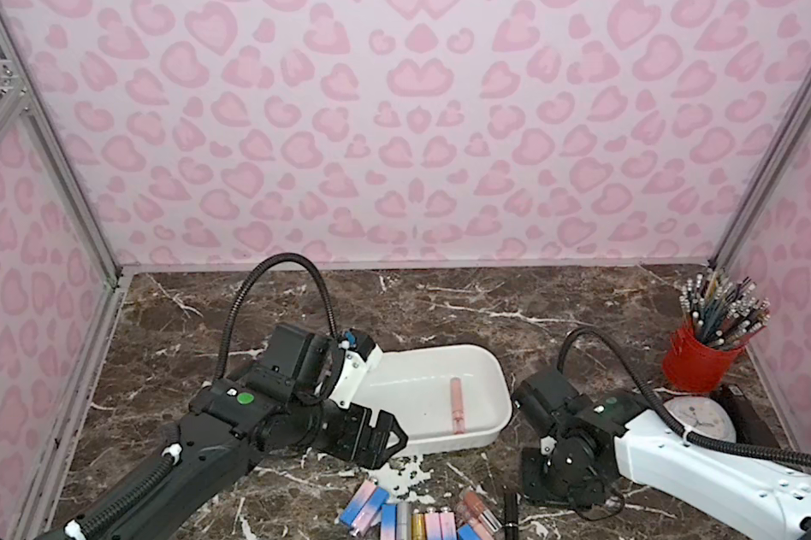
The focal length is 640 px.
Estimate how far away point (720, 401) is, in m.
1.02
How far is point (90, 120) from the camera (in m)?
1.03
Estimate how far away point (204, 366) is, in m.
1.09
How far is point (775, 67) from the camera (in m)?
0.98
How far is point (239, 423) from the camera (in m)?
0.57
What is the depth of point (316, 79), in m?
0.99
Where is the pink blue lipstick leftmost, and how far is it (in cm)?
(368, 498), 92.0 cm
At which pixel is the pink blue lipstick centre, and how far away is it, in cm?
(441, 532), 88.6 cm
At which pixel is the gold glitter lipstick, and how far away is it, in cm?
(418, 516), 90.9 cm
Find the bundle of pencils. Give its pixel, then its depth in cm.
(730, 308), 92.4 cm
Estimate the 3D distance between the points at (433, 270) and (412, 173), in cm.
20.4
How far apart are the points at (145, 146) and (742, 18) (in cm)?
94.0
